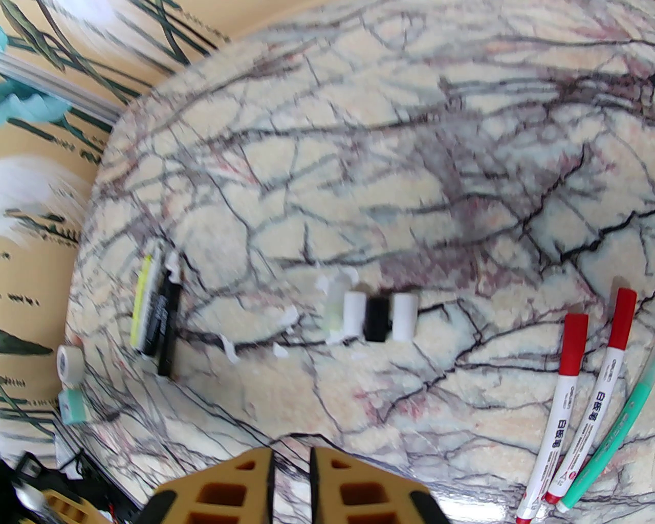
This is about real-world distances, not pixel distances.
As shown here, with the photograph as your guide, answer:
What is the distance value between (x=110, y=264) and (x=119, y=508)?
1.297 ft

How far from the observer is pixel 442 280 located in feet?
0.719

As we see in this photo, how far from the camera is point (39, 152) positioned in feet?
1.856

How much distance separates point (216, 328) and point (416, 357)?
19.2cm

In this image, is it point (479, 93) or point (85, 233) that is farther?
point (85, 233)

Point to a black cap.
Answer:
[377, 318]

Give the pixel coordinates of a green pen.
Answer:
(619,429)

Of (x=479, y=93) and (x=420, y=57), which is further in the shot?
(x=420, y=57)

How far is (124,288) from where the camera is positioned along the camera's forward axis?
44.9 cm

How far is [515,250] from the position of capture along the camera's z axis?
193mm

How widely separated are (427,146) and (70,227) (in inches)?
29.08

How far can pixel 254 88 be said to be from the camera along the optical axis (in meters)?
0.383

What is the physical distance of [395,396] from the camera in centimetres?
21.9

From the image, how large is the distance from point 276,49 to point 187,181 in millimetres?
208

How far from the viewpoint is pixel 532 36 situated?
0.196 metres

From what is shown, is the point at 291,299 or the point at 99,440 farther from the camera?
the point at 99,440

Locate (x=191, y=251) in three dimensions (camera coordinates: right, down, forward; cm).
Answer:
(-11.6, -1.5, 37.3)

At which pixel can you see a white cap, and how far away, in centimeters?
[354,314], 23.8 centimeters

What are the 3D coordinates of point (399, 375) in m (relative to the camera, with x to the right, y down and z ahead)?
(0.072, 0.076, 0.221)

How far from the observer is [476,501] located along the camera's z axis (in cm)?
16.4
